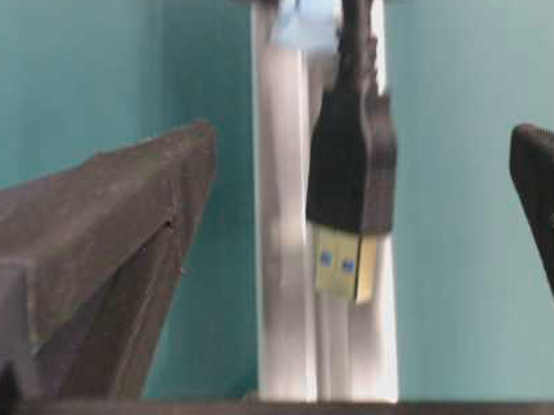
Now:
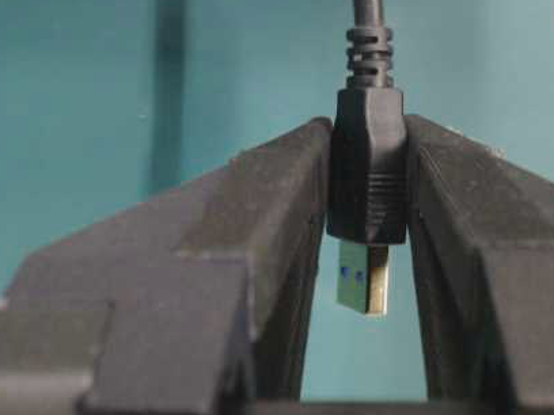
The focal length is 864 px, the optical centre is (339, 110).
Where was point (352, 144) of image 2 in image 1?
moved
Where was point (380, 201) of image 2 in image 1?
moved
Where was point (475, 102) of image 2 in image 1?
out of view
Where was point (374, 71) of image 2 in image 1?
moved
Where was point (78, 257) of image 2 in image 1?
out of view
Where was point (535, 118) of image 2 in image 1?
out of view
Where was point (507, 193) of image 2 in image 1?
on the gripper
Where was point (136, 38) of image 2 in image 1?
out of view
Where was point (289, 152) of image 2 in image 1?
on the gripper
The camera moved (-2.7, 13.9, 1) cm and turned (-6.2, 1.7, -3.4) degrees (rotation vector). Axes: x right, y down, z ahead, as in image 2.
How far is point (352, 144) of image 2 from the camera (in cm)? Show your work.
Match in image 1: it moved, so can't triangulate
Depth by eye ≈ 15.4 cm
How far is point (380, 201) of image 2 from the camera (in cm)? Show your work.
Match in image 1: it moved, so can't triangulate
Depth by eye ≈ 15.1 cm
